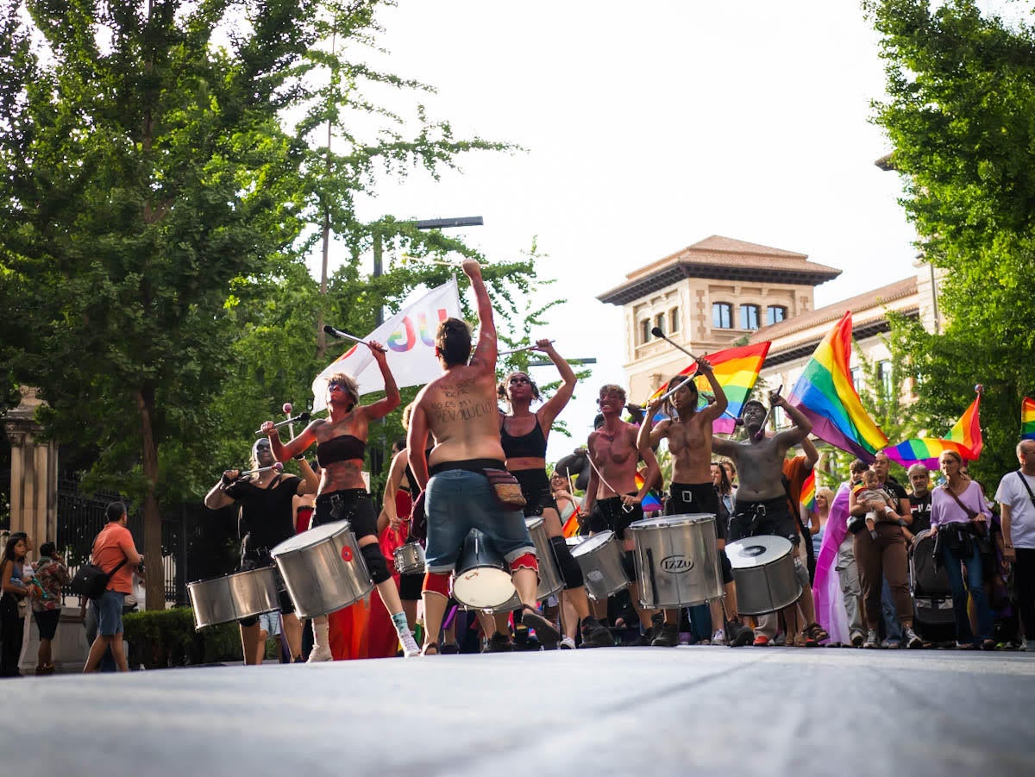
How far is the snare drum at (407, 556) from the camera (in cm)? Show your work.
Endpoints: (409, 542), (409, 575)
Actual size: about 25.6 cm
Size in pixels = 575 - 542 = 33 px
Focal length: about 1460 px
Depth = focal length * actual size / size in pixels = 1460 * 25.6 / 33 = 1132.6 cm
